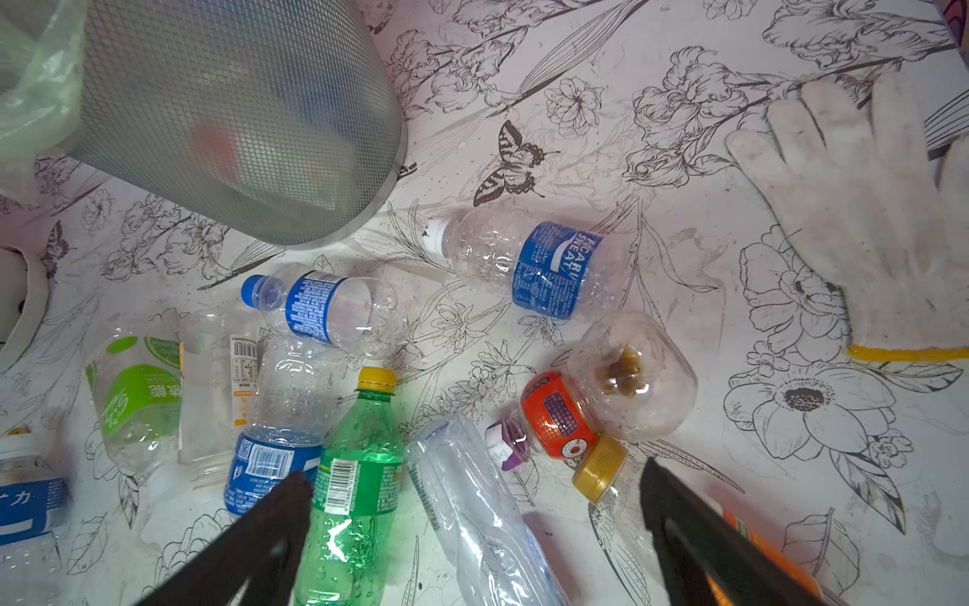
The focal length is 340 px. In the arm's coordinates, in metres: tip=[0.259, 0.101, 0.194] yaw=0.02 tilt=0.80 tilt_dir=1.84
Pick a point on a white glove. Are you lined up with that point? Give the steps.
White glove: pixel (860, 210)
Going straight down, the gripper lands at: (533, 443)
Error right in the image ≈ 0.248 m
Error up in the image ≈ 0.155 m
Image right, in the arm's axes = (cos(yaw), sin(yaw)) = (cos(0.02), sin(0.02)) = (1.000, 0.020)
Image up, in the arm's axes = (-sin(yaw), cos(yaw)) = (-0.020, 1.000)
Move = error right × image right + error up × image up = 0.248 × (1.000, 0.020) + 0.155 × (-0.020, 1.000) = (0.245, 0.160) m
New position = tip + move = (0.259, 0.101) + (0.245, 0.160) = (0.504, 0.261) m
Distance to move = √(0.245² + 0.160²) = 0.293 m
Lined up (within 0.02 m)? 0.293 ≥ 0.02, so no
